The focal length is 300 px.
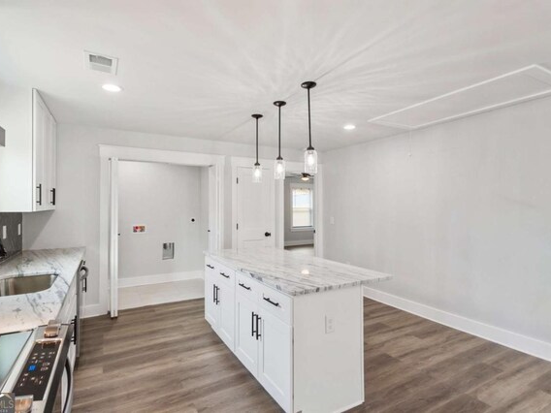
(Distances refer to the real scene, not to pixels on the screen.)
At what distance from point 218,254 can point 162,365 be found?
46.4 inches

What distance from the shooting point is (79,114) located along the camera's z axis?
327 cm

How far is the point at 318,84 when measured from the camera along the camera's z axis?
8.26 ft

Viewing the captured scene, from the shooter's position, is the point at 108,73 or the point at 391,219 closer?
the point at 108,73

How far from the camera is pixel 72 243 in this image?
3.66 m

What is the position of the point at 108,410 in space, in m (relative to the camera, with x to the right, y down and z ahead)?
(-1.20, 1.46, 2.07)

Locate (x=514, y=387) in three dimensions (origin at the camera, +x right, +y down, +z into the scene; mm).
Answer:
(1940, 1472, 2479)

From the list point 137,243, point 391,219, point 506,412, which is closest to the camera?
point 506,412

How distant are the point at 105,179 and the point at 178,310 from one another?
202 centimetres

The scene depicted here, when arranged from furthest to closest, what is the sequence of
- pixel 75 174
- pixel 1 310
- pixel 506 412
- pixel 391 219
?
pixel 391 219
pixel 75 174
pixel 506 412
pixel 1 310

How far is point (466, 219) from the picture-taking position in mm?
3537

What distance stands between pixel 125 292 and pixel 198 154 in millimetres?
2611

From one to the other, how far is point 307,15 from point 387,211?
3.43 m

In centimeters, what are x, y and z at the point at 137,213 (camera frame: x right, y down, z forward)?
(-252, 13, 529)

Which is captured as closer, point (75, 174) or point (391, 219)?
point (75, 174)

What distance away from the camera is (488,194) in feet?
11.0

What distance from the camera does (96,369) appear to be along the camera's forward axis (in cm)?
256

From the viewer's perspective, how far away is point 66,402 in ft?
4.36

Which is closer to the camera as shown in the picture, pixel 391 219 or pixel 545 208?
pixel 545 208

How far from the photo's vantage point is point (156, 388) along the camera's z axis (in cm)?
234

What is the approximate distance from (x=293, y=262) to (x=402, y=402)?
4.40 ft

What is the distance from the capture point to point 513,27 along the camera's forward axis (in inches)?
69.4

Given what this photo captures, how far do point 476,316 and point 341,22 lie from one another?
3.46m
